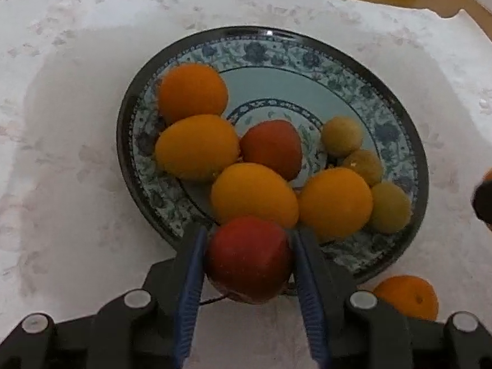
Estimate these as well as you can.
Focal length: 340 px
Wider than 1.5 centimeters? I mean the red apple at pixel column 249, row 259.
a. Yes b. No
a
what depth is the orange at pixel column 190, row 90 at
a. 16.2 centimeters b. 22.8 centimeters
a
